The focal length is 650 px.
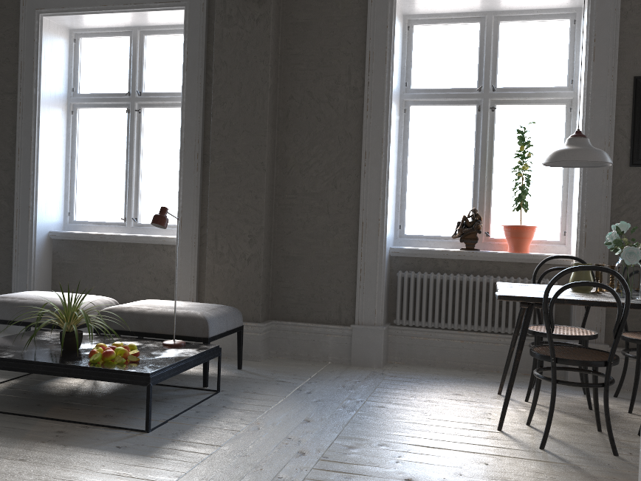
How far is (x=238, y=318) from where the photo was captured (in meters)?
4.60

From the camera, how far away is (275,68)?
506cm

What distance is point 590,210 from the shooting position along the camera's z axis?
4.52 meters

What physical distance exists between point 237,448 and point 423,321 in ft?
7.44

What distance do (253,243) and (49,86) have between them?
97.9 inches

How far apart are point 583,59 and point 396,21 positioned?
1.38m

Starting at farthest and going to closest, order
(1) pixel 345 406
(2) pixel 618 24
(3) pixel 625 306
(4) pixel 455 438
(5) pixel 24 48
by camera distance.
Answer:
(5) pixel 24 48 > (2) pixel 618 24 > (1) pixel 345 406 > (4) pixel 455 438 > (3) pixel 625 306

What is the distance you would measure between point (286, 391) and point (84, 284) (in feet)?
8.65

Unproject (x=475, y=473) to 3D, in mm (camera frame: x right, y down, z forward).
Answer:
(675, 1015, 2848)

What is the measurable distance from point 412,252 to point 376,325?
2.06ft

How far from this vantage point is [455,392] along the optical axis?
4240 millimetres

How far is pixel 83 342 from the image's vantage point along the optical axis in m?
3.96

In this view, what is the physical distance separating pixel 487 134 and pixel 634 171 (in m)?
1.11

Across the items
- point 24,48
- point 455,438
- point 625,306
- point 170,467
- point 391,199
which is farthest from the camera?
point 24,48

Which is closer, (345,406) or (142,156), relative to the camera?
(345,406)

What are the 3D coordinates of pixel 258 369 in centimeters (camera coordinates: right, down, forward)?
(-44, 93, 470)

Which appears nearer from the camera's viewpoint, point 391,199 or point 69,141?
point 391,199

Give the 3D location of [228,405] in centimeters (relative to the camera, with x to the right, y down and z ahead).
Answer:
(-53, 95, 377)

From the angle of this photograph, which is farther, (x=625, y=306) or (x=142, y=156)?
(x=142, y=156)

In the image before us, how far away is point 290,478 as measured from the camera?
271 cm

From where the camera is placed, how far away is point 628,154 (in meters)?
4.47

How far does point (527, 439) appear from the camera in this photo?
334cm

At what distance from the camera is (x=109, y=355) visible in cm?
343
